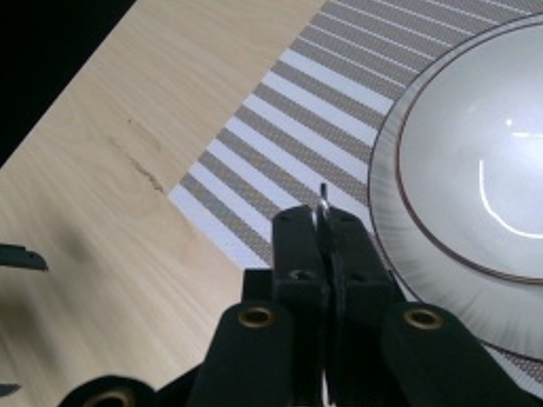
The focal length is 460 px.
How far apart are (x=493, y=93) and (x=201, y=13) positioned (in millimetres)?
295

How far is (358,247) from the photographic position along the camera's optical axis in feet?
0.29

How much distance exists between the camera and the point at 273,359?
0.06 meters

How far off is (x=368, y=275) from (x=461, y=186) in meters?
0.16

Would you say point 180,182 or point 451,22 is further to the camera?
point 180,182

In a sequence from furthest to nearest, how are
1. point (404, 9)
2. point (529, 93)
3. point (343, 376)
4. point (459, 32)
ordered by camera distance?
point (404, 9) > point (459, 32) > point (529, 93) > point (343, 376)

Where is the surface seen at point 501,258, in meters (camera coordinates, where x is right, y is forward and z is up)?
(0.109, 0.219, -0.026)

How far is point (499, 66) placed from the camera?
0.21m

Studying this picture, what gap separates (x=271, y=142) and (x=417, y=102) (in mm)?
139

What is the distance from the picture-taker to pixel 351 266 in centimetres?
8.1

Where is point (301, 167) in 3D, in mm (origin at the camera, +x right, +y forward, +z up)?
(20, 317, 25)

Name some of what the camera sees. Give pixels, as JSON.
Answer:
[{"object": "spoon", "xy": [322, 201]}]

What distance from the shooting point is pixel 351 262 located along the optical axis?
8.3cm

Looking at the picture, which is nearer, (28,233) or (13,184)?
(28,233)

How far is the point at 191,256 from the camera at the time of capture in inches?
13.04

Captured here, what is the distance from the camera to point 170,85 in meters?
0.41

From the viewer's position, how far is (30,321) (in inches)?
14.92

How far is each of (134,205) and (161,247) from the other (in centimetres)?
5.2
